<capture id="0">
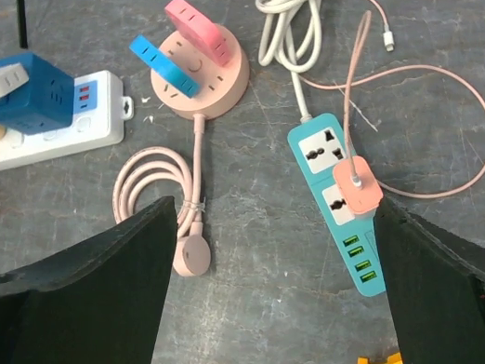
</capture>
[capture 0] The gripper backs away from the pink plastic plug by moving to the left.
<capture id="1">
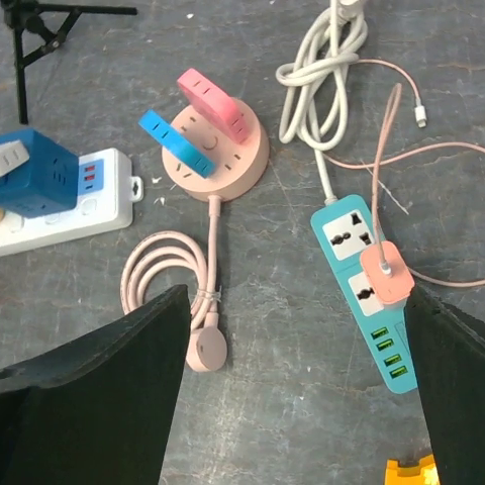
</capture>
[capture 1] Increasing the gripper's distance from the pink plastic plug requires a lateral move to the left.
